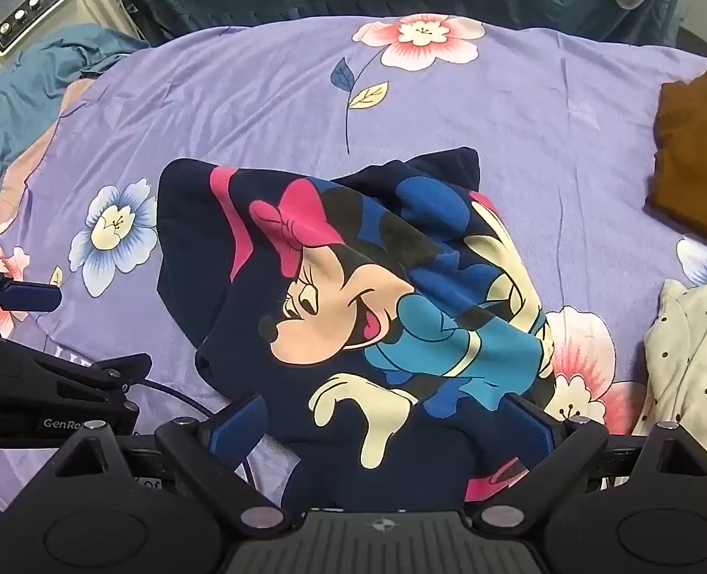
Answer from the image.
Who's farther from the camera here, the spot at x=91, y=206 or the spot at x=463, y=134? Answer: spot at x=91, y=206
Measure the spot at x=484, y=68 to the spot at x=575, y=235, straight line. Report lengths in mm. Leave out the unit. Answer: 200
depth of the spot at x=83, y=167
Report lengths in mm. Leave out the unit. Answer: 407
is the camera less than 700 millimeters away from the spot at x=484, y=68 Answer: yes
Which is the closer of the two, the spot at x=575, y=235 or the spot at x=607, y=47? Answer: spot at x=575, y=235
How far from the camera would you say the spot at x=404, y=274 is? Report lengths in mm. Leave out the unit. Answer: 259
